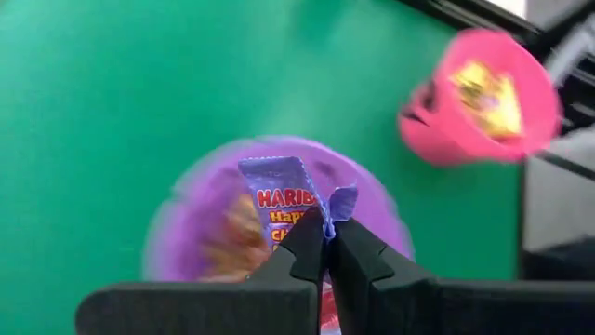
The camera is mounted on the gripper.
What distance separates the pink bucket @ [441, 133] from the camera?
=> 353 mm
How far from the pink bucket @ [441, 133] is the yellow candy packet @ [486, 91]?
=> 63 mm
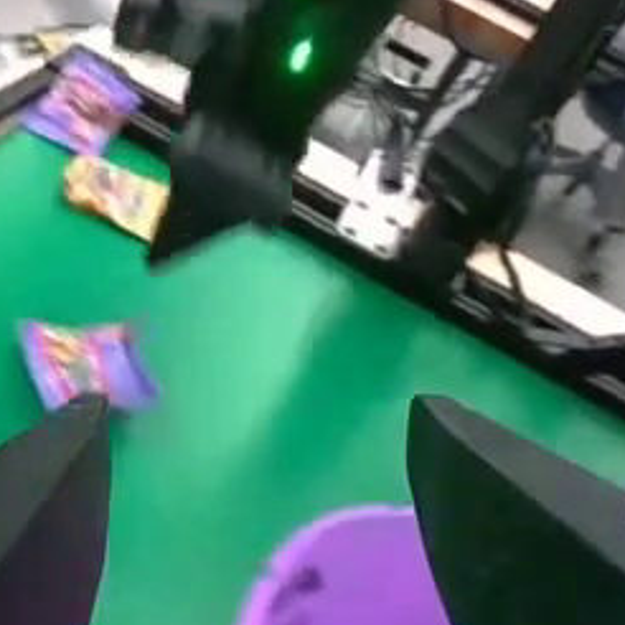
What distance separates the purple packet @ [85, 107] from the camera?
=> 715 mm
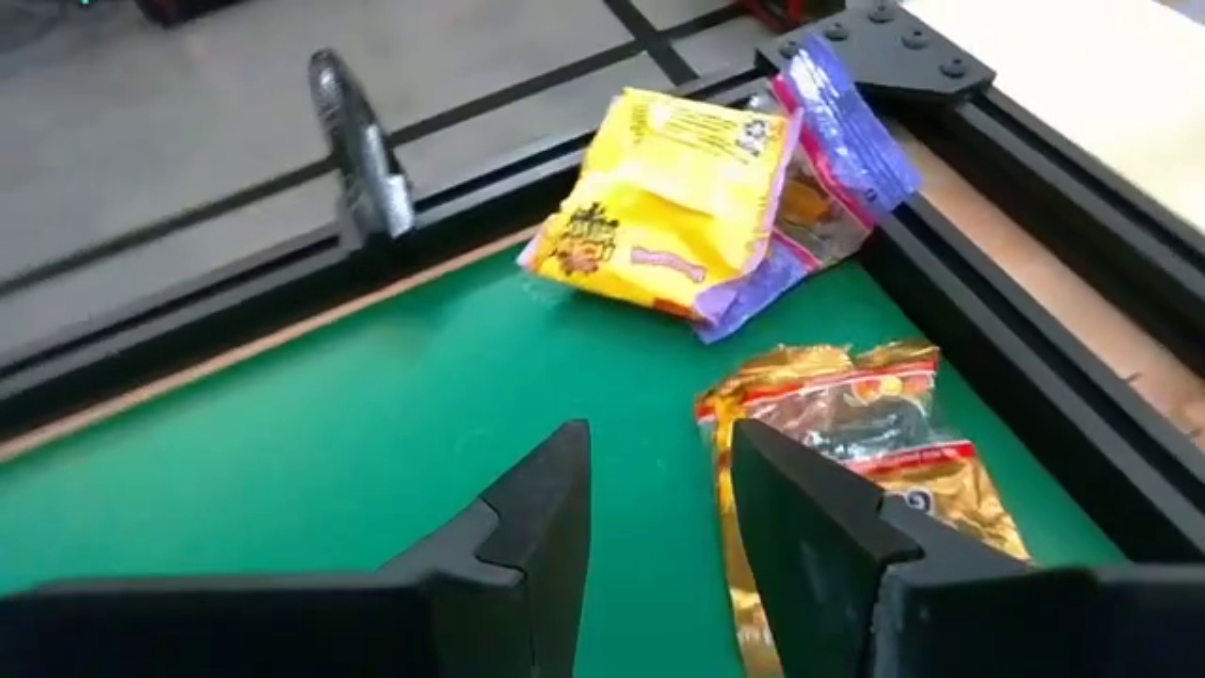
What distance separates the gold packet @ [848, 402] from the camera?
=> 164 mm
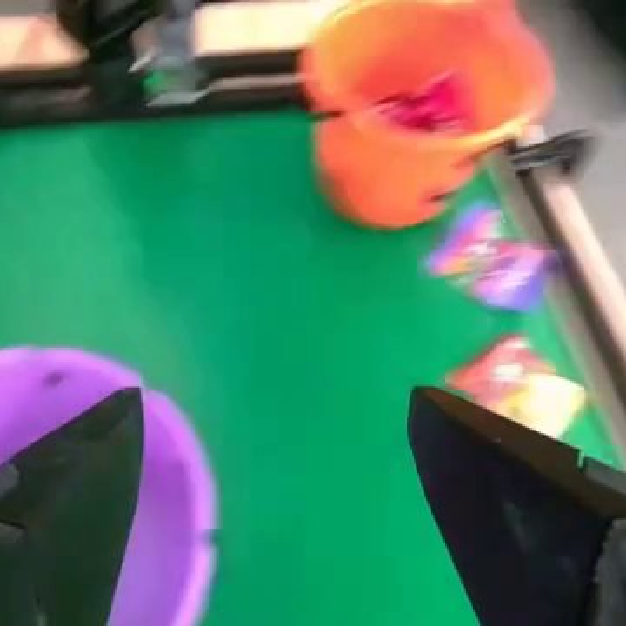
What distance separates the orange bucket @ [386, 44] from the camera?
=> 472 mm
